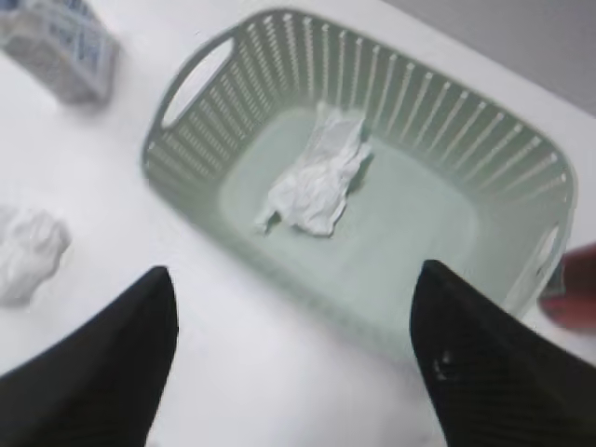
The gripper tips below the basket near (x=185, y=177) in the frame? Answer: Yes.
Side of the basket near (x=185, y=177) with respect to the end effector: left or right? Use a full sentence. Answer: In the photo, the basket near (x=185, y=177) is found to the left of the gripper.
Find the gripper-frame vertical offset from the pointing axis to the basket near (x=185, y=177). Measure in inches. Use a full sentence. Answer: The up/down move of the end effector in its own frame that lines it up with the basket near (x=185, y=177) is 1.1 inches down.
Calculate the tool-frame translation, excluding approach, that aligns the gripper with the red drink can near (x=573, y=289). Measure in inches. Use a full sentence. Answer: The sideways and vertical offset from the gripper's axis to the red drink can near (x=573, y=289) is 5.9 inches to the right and 2.7 inches down.
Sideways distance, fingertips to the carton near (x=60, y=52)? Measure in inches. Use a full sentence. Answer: For the fingers to line up with the carton near (x=60, y=52), the hand should shift 5.8 inches to the left.
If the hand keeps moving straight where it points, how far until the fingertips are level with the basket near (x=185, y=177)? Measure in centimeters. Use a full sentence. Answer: The fingertips would draw level with the basket near (x=185, y=177) after a forward move of 16.8 centimeters.
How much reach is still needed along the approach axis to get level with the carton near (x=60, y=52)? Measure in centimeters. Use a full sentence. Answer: The gripper's remaining advance to be level with the carton near (x=60, y=52) is 21.5 centimeters.
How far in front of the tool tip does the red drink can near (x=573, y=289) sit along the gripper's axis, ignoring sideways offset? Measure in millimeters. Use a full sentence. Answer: Along the gripper's pointing direction, the red drink can near (x=573, y=289) lies ahead of the fingertips by 101 millimeters.
